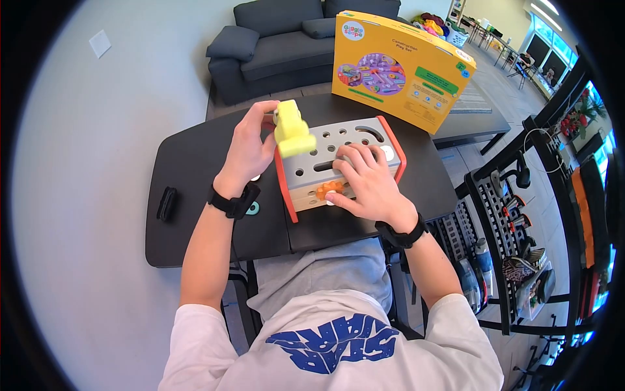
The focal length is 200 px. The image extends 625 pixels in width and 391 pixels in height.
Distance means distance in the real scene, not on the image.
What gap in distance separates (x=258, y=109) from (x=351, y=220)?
0.357m

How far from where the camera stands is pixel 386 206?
0.321 meters

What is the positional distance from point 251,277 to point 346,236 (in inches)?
13.71

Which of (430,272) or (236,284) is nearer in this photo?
(430,272)

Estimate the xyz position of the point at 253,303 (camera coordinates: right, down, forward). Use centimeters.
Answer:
(-17.1, 28.3, 46.6)

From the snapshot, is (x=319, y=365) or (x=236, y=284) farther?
(x=236, y=284)

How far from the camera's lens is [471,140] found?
1.154 metres

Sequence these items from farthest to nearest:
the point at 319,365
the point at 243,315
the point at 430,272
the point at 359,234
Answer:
the point at 243,315 → the point at 359,234 → the point at 430,272 → the point at 319,365

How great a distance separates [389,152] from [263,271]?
0.438 m

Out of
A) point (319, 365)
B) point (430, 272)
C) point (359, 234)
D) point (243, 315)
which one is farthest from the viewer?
point (243, 315)

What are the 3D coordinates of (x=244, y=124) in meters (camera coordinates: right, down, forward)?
(-0.106, -0.108, 0.265)

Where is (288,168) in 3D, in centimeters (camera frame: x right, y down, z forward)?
(-5.1, -5.5, 35.3)

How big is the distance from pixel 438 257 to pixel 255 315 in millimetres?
564

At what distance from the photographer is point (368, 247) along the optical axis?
0.516 meters

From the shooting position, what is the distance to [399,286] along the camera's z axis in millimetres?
574

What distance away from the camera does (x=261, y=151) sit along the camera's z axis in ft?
0.936

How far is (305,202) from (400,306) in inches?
19.51

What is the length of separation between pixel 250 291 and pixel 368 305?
15.88 inches

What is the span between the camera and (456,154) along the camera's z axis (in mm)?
1350

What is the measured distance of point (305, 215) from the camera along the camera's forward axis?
0.478 metres

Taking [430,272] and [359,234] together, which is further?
[359,234]

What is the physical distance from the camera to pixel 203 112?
4.470ft

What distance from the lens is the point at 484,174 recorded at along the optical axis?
2.320ft
